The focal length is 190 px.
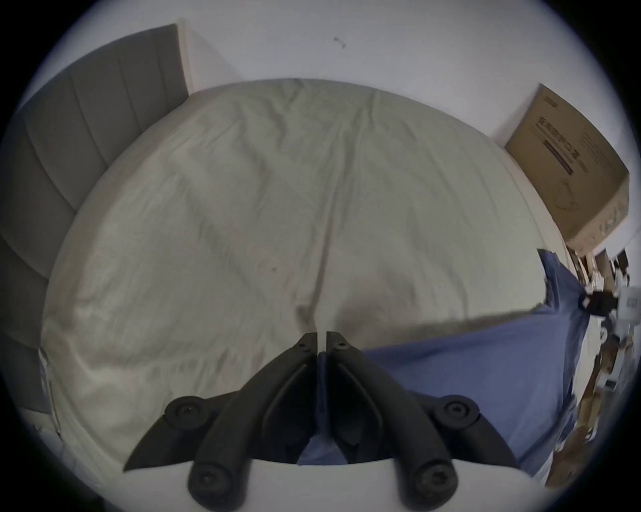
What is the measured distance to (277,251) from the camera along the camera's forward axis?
166mm

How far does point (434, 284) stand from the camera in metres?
0.166

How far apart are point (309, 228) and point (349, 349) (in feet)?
0.398

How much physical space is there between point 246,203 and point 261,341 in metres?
0.138

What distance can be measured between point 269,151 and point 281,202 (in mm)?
103

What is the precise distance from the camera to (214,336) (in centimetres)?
12.8

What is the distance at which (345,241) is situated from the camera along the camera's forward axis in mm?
177

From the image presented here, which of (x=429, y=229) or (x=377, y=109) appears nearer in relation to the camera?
(x=429, y=229)

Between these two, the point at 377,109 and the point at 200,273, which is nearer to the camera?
the point at 200,273

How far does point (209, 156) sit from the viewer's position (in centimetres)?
22.5

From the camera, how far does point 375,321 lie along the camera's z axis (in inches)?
5.76

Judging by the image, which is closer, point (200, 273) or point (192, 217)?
point (200, 273)

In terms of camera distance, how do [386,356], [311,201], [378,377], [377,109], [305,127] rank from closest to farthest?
[378,377] < [386,356] < [311,201] < [305,127] < [377,109]

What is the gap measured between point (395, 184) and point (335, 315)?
18.4 centimetres

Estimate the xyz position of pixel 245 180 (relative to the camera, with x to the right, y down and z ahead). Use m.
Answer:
(-0.089, -0.092, 0.203)

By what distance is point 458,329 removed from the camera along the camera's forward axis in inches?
5.75

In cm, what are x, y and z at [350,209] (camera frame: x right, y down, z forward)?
(3.1, -5.0, 19.5)

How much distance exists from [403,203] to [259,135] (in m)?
0.241

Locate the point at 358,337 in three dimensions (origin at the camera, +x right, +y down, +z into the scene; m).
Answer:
(0.029, 0.063, 0.140)

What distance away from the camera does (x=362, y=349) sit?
0.446ft

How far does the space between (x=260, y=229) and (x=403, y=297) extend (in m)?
0.147

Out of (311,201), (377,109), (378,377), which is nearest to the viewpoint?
(378,377)

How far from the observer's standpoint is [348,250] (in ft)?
0.568
